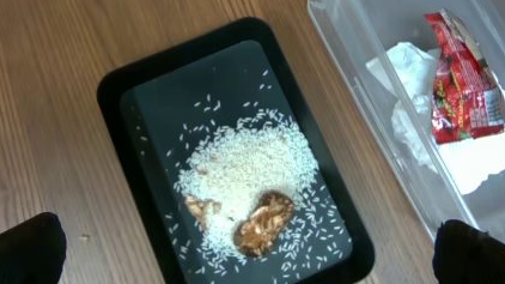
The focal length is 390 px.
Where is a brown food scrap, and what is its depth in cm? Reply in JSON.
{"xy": [256, 234], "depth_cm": 38.0}
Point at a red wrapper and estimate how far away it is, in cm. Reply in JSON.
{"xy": [469, 109], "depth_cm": 35.9}
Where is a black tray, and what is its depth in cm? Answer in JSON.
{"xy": [217, 66], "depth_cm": 42.3}
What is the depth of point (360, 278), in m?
0.380
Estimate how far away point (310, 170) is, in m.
0.403
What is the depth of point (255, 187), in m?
0.396
